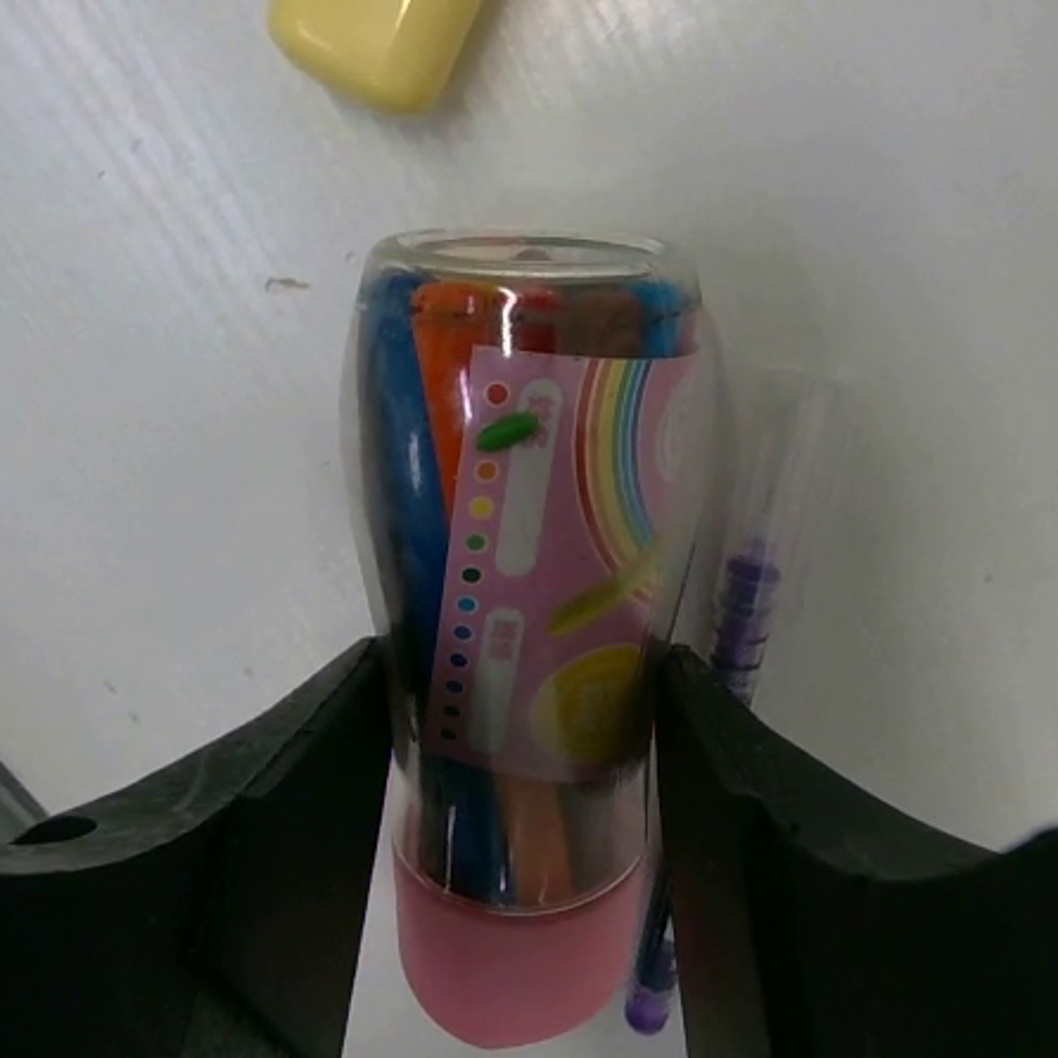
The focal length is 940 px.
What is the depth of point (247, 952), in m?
0.080
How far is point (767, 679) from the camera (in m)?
0.168
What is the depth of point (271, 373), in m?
0.151
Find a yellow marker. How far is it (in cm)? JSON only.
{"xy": [383, 41], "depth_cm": 11.5}
